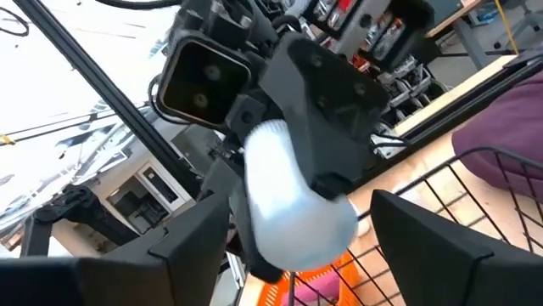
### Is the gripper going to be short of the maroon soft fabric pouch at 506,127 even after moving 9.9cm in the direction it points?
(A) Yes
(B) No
(A) Yes

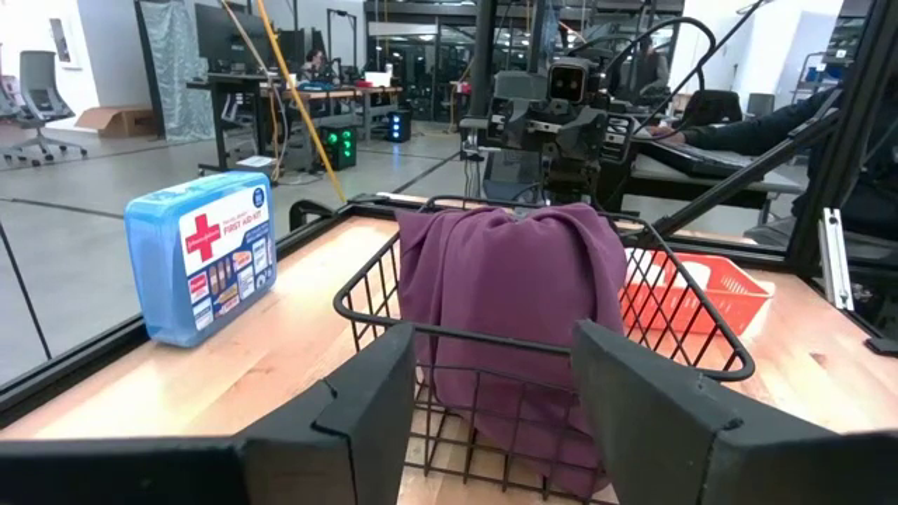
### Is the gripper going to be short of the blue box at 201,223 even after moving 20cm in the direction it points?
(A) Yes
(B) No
(A) Yes

